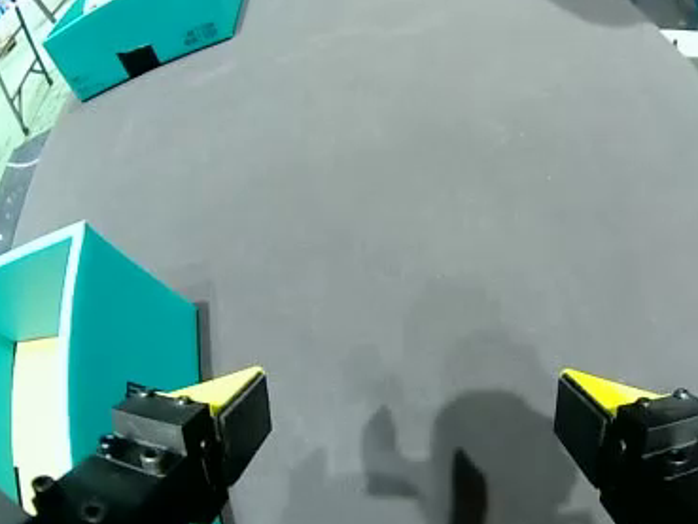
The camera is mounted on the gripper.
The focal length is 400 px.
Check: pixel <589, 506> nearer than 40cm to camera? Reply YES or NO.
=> YES
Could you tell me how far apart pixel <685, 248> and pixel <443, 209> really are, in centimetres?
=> 21.8cm
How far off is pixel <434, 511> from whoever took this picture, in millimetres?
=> 224mm
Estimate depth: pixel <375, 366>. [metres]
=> 0.274m
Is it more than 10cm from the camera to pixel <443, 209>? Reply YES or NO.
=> YES
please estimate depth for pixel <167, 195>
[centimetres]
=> 38.7cm
